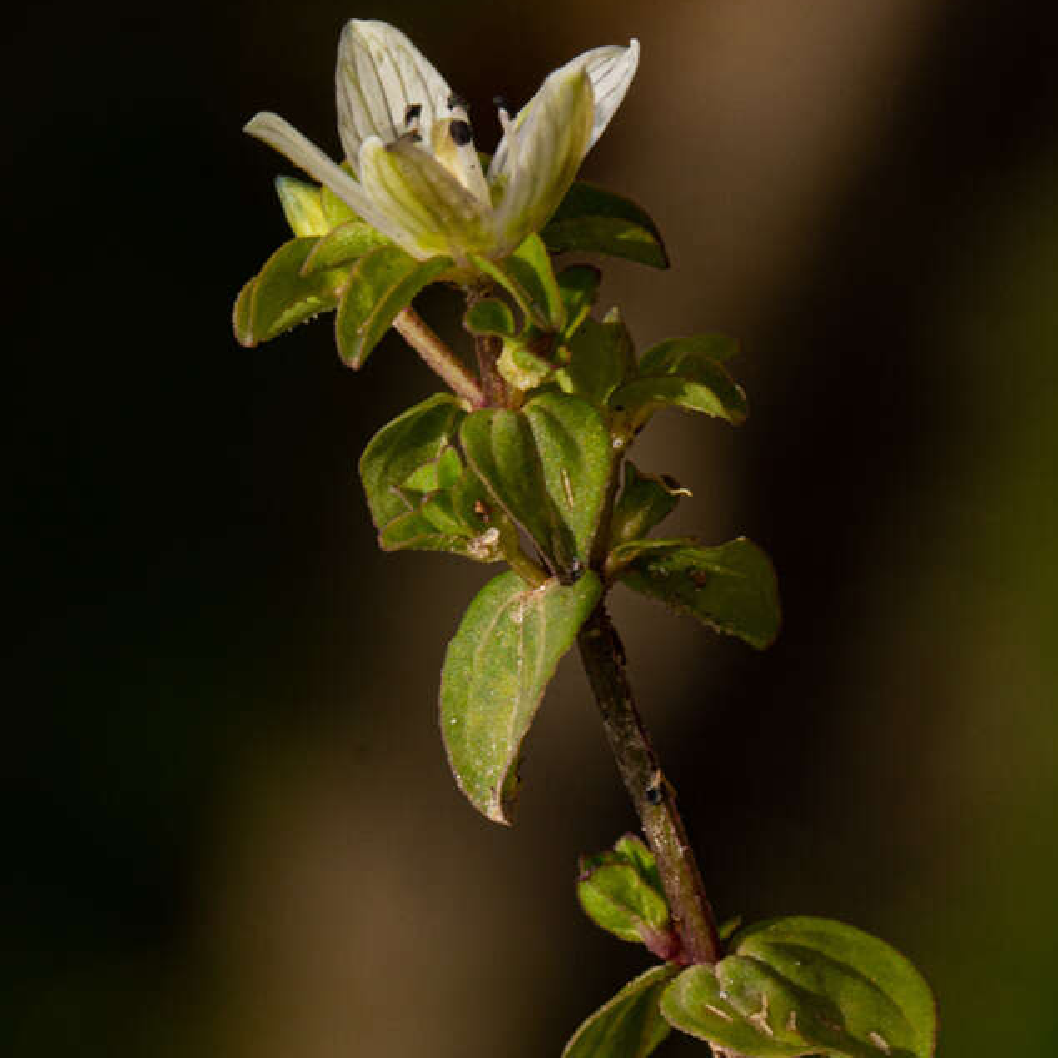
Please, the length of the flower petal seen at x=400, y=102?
0.011 meters
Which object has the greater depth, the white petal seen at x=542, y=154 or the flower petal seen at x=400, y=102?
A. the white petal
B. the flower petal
B
